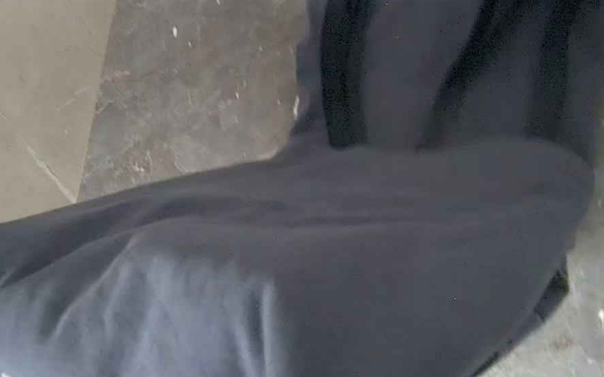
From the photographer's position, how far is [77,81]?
0.649 meters

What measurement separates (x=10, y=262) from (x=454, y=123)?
24.2 centimetres

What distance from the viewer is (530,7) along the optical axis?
0.862 feet

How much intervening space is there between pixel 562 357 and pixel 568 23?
173 mm

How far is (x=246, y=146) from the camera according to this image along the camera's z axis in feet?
1.364

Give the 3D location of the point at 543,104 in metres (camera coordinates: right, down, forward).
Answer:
(0.137, -0.045, 0.257)

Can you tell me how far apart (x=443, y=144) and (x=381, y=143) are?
4.6cm

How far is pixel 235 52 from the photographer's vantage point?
0.436 meters

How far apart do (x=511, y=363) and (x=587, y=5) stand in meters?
0.193

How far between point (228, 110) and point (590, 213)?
1.004 ft

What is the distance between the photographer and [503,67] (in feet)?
0.889

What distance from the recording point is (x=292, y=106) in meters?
0.385

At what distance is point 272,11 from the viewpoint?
0.409 metres

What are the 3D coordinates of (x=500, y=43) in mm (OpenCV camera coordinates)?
(120, -83, 272)

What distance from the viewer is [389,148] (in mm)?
311

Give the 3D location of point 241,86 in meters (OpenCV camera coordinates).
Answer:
(-0.057, -0.091, 0.426)

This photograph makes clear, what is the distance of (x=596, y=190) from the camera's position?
24.6cm
